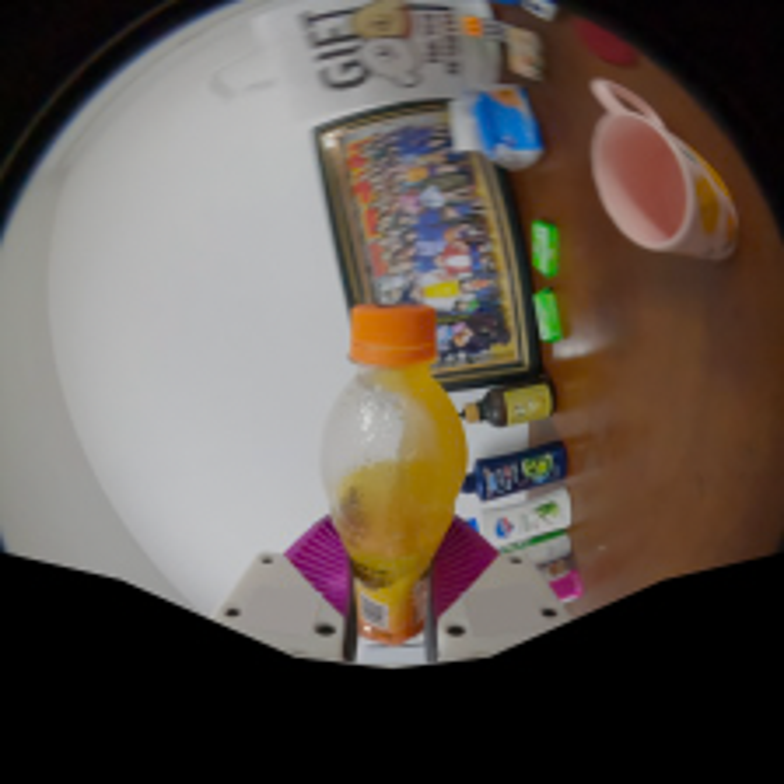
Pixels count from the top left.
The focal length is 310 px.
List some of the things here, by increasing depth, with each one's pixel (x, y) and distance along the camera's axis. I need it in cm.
small green box: [544, 236]; 36.6 cm
small green box: [547, 316]; 43.7 cm
dark blue bottle: [544, 463]; 48.0 cm
brown glass bottle: [519, 404]; 50.0 cm
framed group photo: [418, 218]; 50.2 cm

